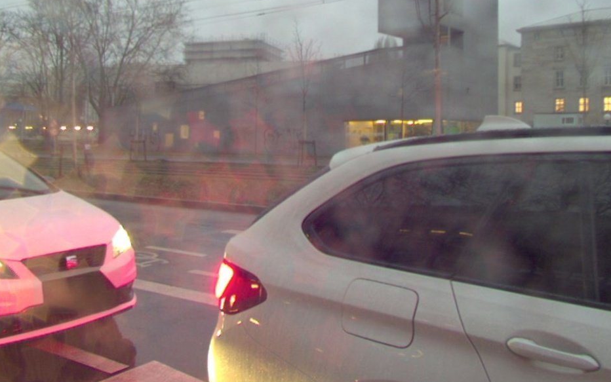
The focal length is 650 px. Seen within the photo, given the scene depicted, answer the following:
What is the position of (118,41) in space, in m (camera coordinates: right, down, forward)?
(-20.94, -16.20, 70.76)

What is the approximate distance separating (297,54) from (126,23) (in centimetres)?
5450

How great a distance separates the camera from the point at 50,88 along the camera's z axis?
5789 cm

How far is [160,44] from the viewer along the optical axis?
77.2 metres

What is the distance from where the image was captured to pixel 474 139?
2151mm

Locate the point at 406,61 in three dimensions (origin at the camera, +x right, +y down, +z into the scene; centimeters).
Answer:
(673, -842, 4379)

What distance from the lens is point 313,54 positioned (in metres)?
25.5

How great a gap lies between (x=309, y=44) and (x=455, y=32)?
2210 centimetres

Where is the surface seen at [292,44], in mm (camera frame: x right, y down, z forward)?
(-515, -5614, 25452)

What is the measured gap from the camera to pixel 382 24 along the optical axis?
45002 mm

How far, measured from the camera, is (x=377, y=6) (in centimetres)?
4494

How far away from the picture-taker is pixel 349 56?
153 ft

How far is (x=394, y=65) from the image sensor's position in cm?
4444

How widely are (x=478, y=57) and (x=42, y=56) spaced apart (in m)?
42.2

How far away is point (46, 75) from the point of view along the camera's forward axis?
63655 millimetres
